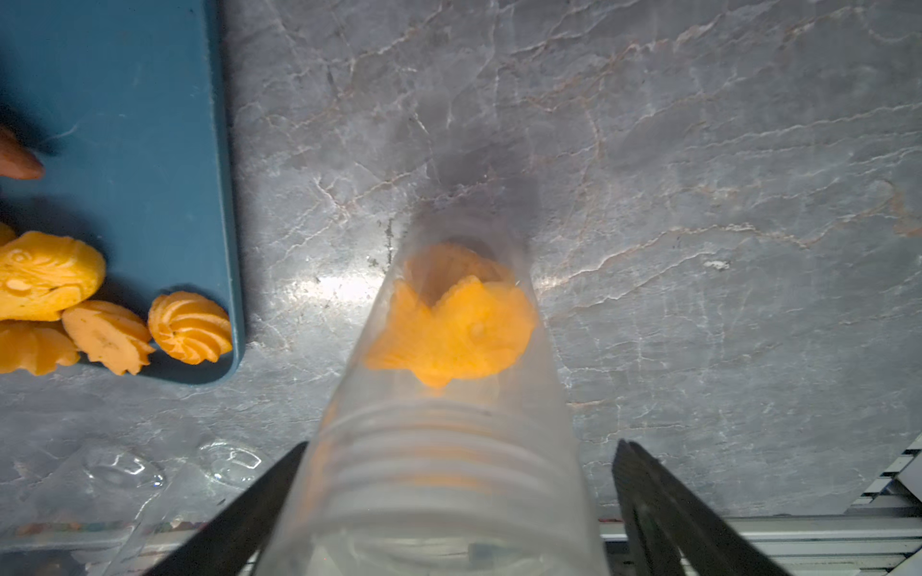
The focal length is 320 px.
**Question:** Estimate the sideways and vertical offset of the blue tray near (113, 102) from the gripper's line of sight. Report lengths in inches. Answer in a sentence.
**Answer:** I'd say 5.5 inches left and 3.5 inches up.

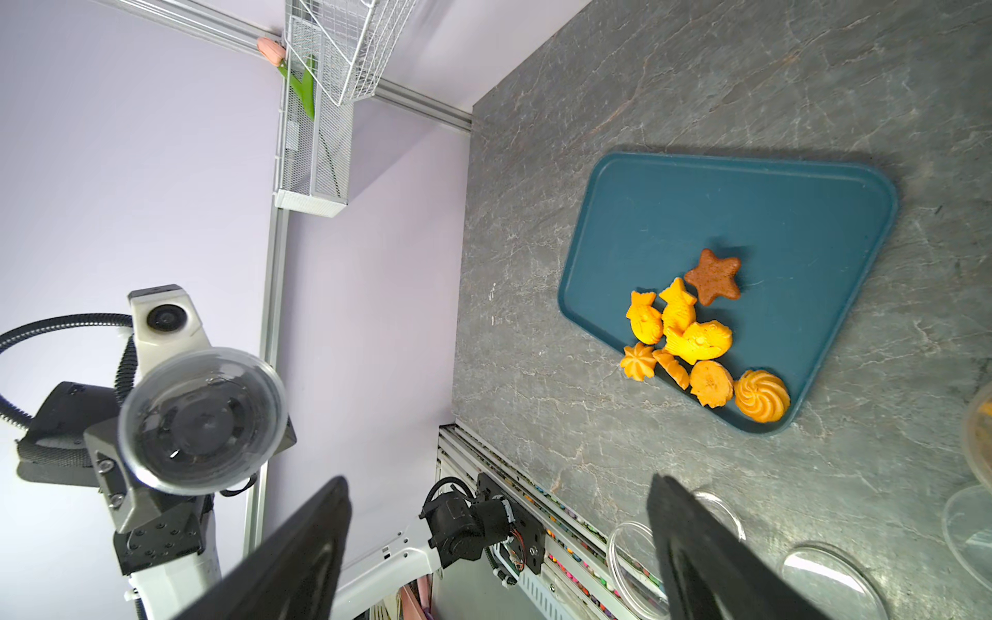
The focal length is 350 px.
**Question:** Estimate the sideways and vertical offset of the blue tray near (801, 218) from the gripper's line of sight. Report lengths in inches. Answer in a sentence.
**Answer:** I'd say 10.0 inches right and 0.6 inches up.

